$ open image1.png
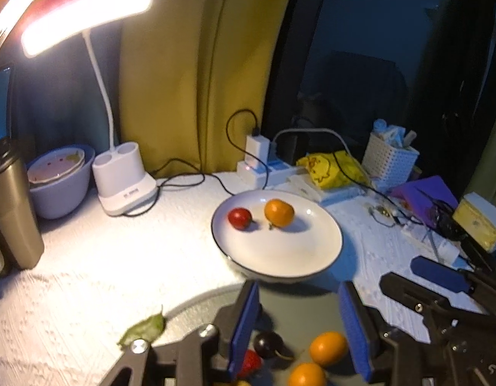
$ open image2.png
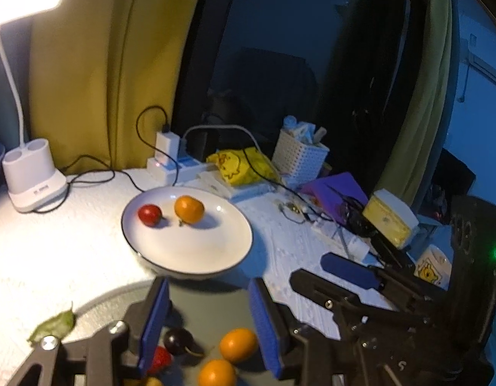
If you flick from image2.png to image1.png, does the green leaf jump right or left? right
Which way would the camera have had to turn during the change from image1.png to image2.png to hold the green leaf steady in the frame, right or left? left
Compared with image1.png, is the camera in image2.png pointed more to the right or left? right
